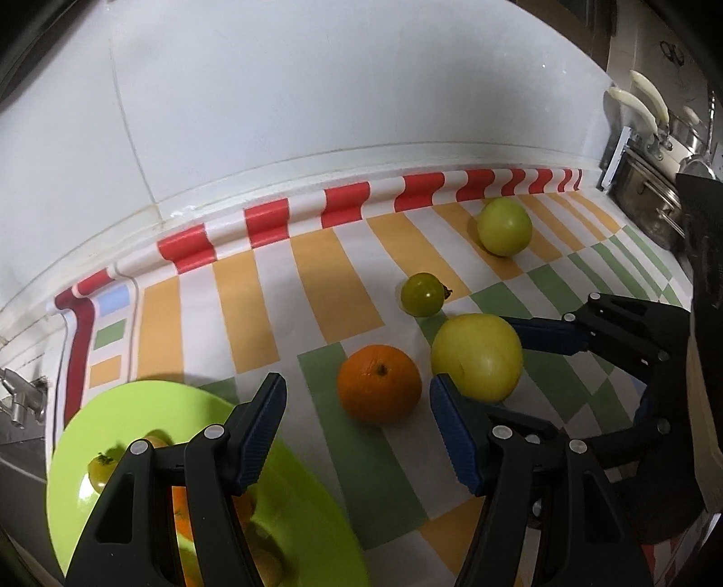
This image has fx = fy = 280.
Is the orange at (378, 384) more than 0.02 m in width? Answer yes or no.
Yes.
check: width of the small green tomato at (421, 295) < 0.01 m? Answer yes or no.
No.
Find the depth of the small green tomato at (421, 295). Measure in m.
I'd estimate 0.164 m.
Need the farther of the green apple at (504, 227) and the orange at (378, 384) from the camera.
The farther one is the green apple.
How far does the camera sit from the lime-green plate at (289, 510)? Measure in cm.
9.4 cm.
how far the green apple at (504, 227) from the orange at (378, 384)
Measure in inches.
Just about 6.4 in.
